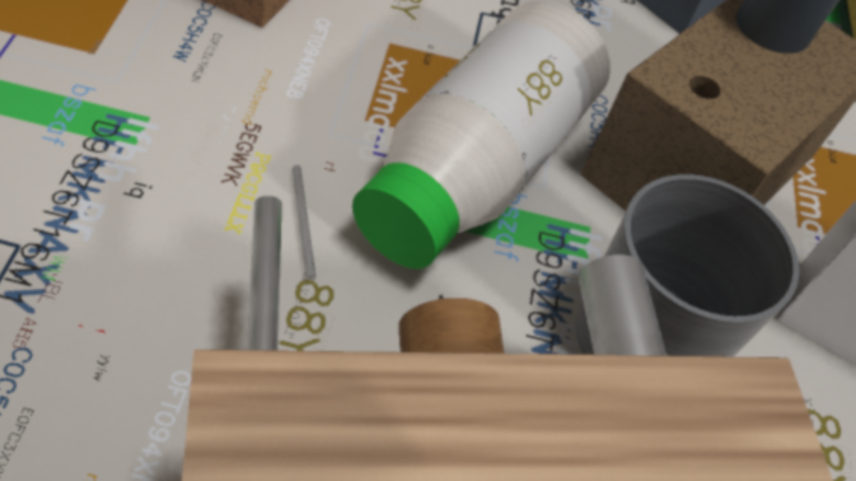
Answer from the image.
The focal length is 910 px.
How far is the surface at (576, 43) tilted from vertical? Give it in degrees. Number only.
65

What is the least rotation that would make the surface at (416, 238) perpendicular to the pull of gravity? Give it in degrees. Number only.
90

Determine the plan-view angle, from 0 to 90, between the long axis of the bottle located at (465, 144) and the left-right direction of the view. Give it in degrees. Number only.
56

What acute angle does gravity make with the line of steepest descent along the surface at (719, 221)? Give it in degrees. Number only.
2

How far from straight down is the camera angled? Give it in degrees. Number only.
35

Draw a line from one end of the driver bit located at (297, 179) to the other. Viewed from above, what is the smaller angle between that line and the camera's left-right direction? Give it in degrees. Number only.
79

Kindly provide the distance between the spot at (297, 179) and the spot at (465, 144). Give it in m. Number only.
0.062

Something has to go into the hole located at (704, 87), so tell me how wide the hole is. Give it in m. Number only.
0.010

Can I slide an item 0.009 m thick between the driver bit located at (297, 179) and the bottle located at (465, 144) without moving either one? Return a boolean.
true

